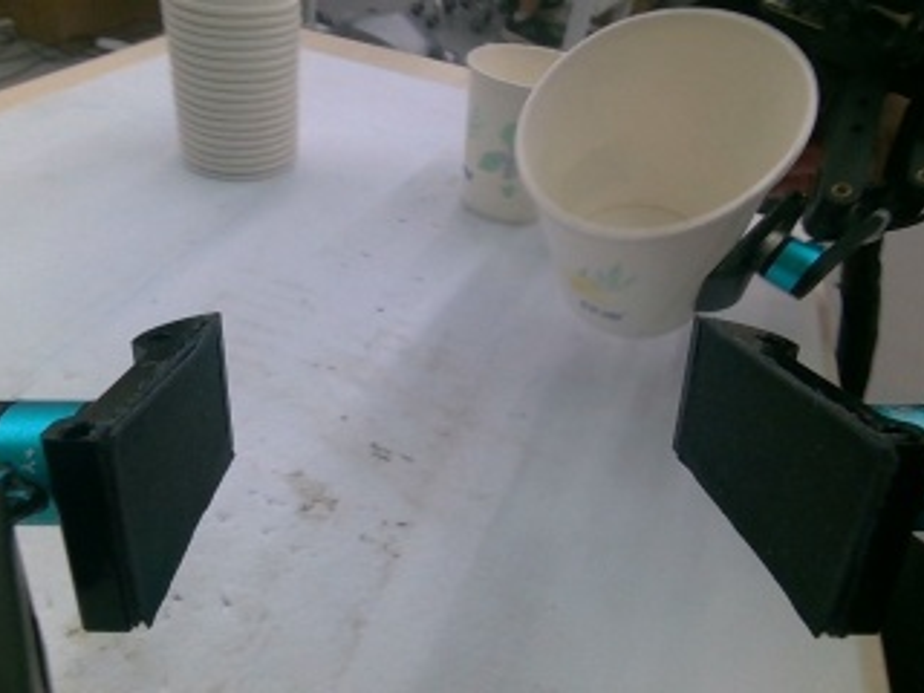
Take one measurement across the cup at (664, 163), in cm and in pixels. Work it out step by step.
True span ≈ 7.9 cm
Endpoints: (540, 82), (750, 220)
Span in the image = √((750 − 540)² + (220 − 82)²) = 251 px
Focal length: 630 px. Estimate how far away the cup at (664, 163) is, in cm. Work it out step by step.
Depth = focal length × true span / span in the image = 630 × 7.9 / 251 = 19.8 cm
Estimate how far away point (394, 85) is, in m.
0.52
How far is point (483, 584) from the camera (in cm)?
19.2
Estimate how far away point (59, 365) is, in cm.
24.3
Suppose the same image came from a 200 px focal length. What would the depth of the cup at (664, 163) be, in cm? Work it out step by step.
Depth = focal length × true span / span in the image = 200 × 7.9 / 251 = 6.3 cm
